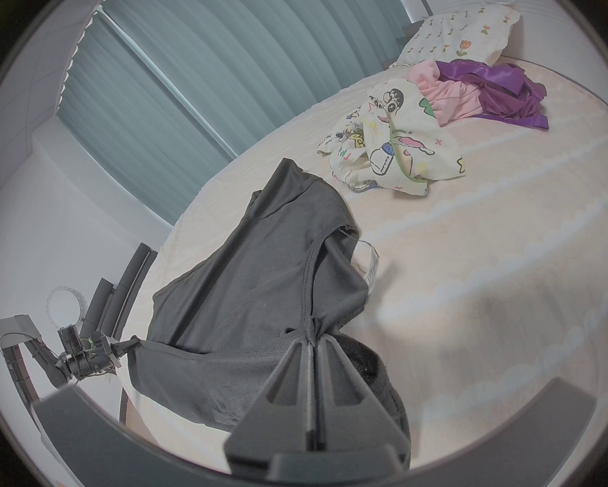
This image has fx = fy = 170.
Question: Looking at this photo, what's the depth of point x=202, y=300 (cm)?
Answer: ~27.6 centimeters

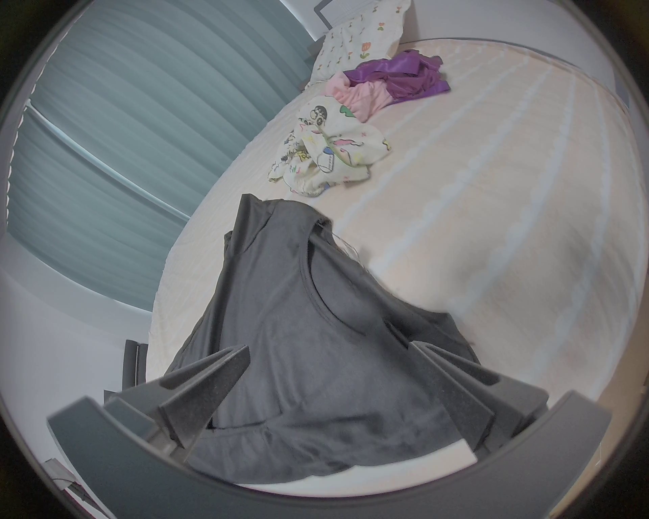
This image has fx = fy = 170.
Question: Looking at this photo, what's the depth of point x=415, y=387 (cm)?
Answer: ~10.3 centimeters

